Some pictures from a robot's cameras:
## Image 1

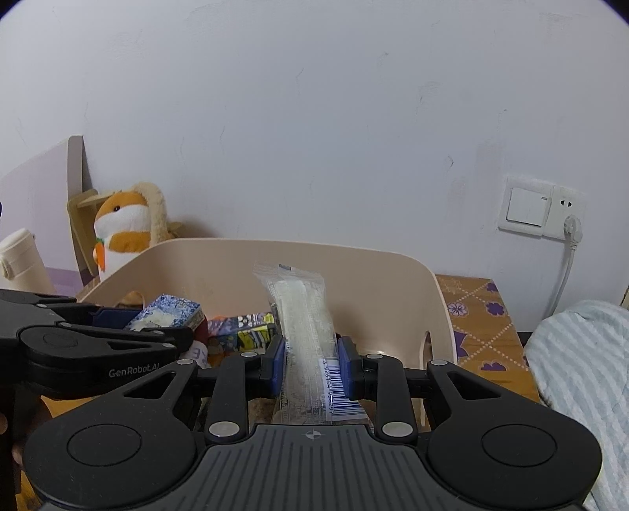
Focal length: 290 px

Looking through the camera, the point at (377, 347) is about thirty centimetres away.
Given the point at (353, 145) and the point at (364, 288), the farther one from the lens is the point at (353, 145).
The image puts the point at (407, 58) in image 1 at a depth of twenty-nine centimetres.
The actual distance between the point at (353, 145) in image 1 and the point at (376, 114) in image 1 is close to five centimetres.
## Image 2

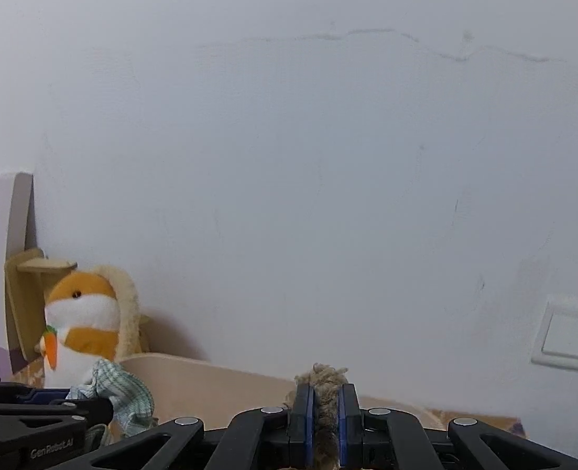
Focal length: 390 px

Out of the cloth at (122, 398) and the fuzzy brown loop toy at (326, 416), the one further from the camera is the cloth.
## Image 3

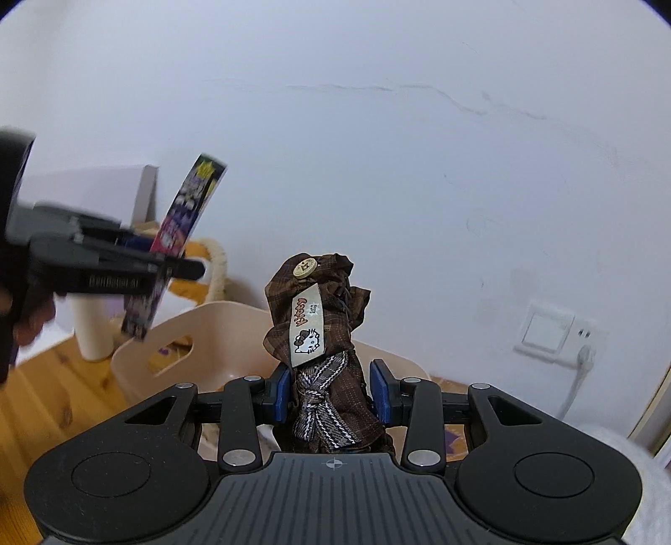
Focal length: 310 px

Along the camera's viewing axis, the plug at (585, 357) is forty centimetres out.
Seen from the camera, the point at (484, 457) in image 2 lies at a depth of six centimetres.
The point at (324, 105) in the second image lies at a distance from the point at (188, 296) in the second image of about thirty-one centimetres.
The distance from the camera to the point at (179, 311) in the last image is forty-three centimetres.
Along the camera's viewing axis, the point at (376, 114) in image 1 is thirty-four centimetres out.
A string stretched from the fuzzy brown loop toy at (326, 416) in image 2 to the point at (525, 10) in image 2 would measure forty-eight centimetres.
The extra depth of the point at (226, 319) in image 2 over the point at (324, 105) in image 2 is eight centimetres.
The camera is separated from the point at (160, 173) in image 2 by fifty centimetres.
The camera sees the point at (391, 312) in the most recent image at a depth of fifty-two centimetres.
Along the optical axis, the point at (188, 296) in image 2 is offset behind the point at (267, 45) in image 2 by nine centimetres.
